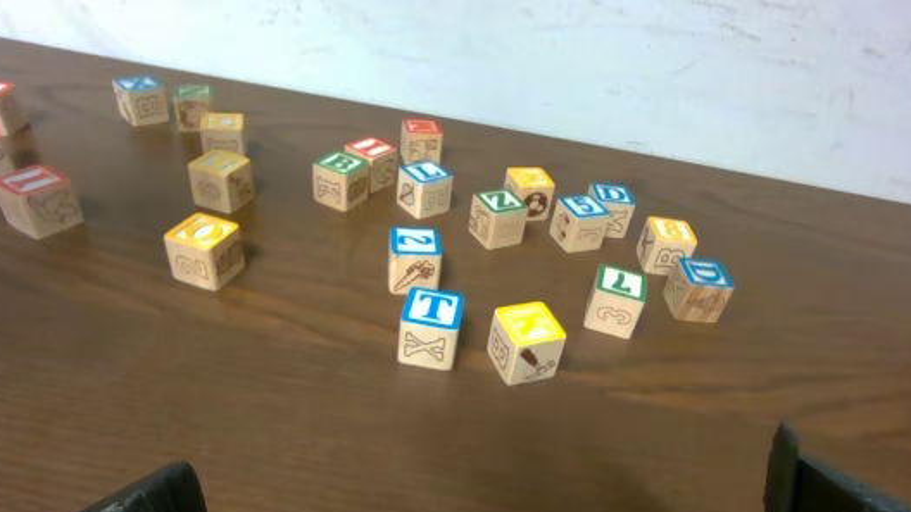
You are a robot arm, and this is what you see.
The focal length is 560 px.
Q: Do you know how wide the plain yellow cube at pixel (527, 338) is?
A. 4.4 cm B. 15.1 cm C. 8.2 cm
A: A
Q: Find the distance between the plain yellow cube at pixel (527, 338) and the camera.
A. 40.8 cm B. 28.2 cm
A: B
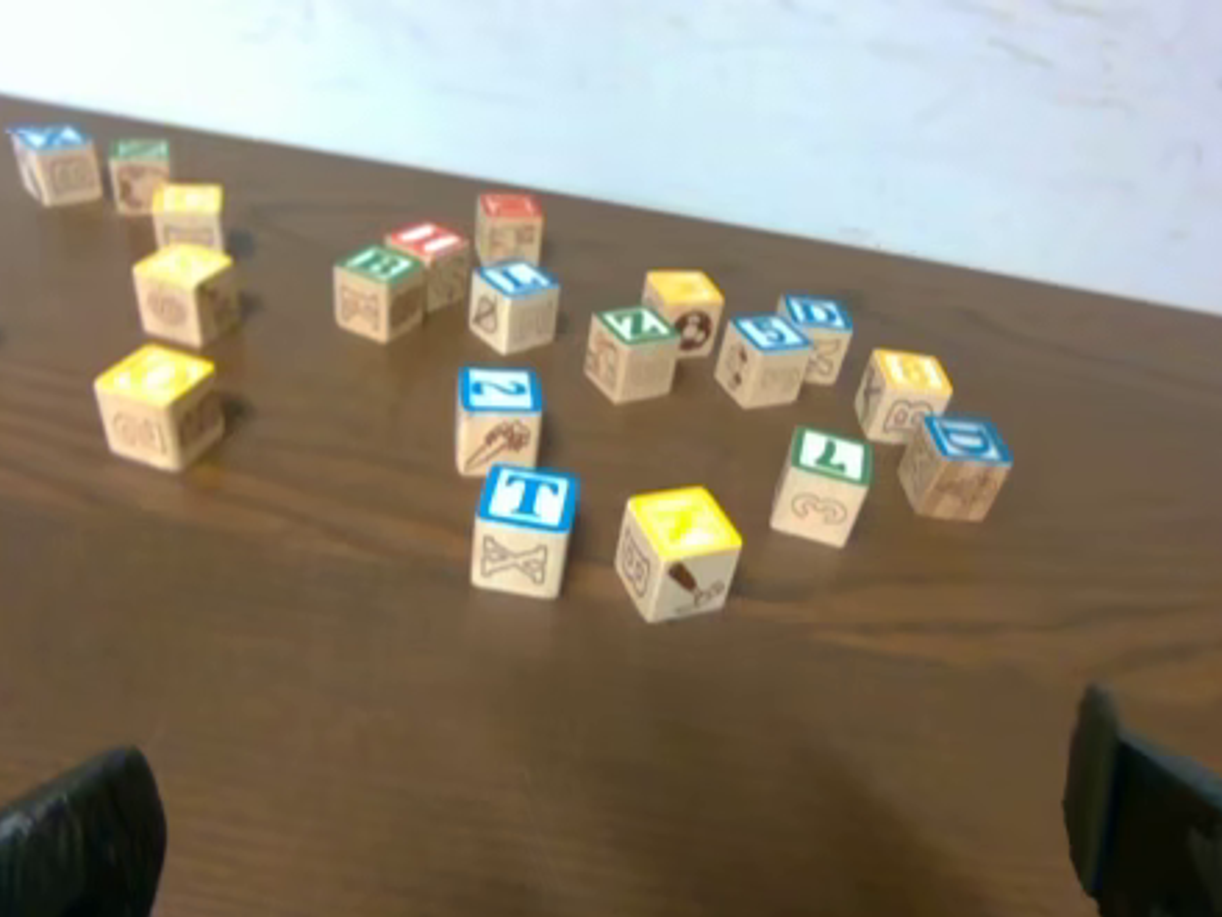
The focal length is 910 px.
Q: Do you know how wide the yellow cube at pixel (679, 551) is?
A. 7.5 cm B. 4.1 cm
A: B
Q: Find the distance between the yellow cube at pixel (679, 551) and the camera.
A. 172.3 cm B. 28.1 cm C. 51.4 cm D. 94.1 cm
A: B
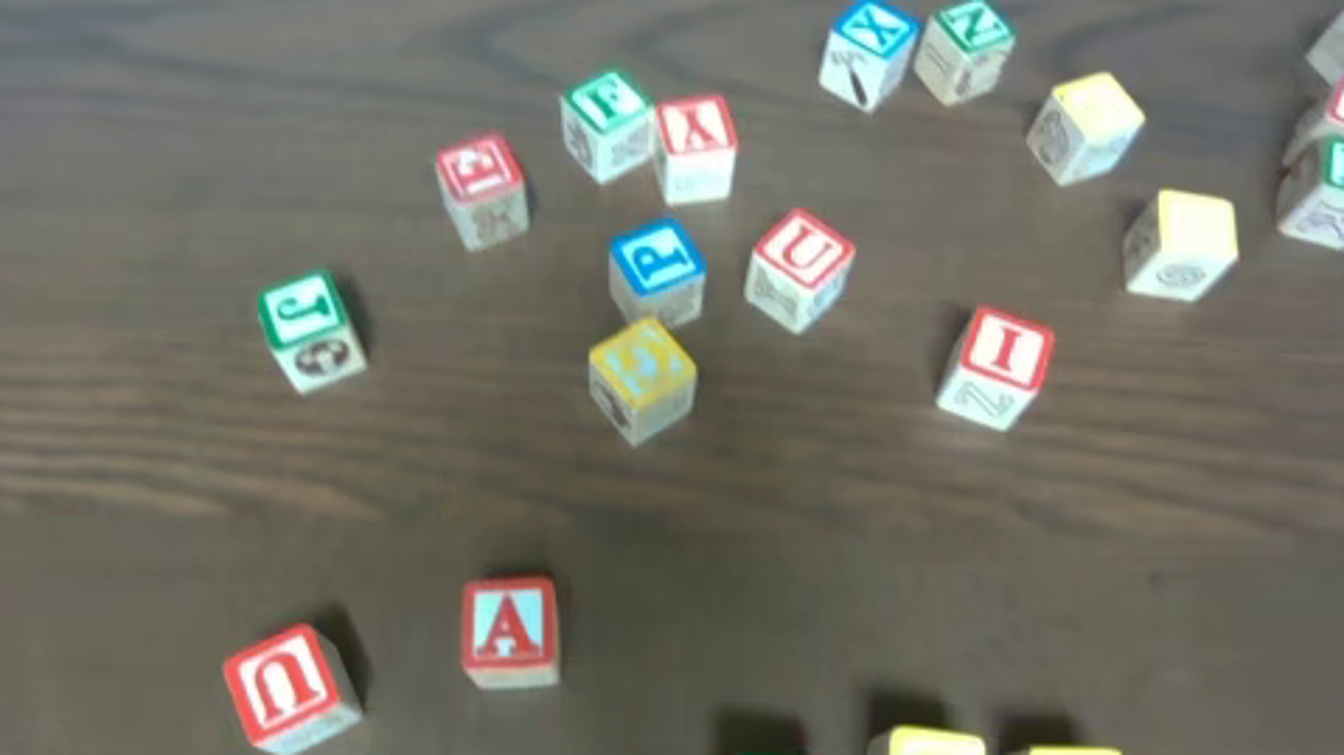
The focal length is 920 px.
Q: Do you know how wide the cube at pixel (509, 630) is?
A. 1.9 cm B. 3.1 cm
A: B
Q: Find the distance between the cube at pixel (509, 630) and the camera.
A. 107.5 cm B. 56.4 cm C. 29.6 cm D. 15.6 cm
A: C
